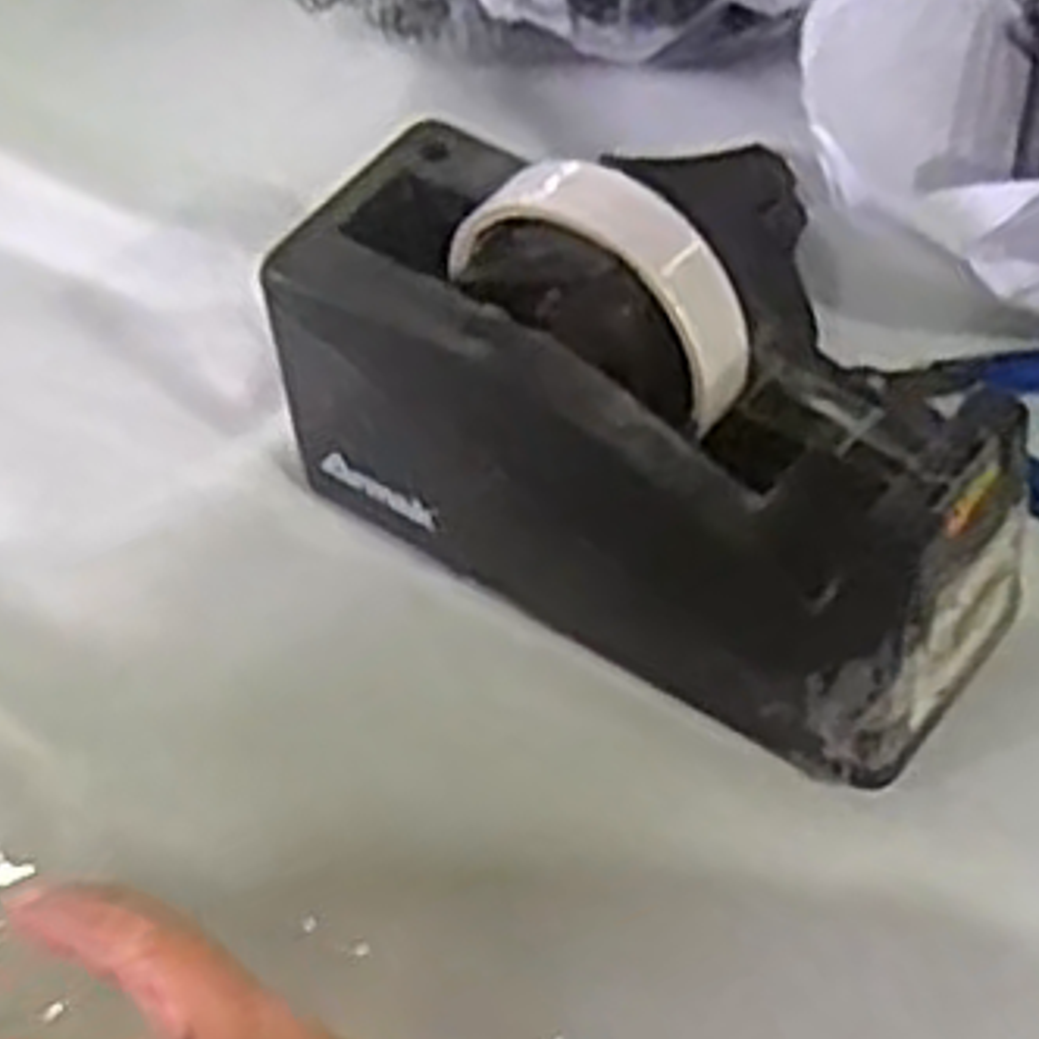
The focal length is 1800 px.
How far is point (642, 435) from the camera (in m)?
0.436
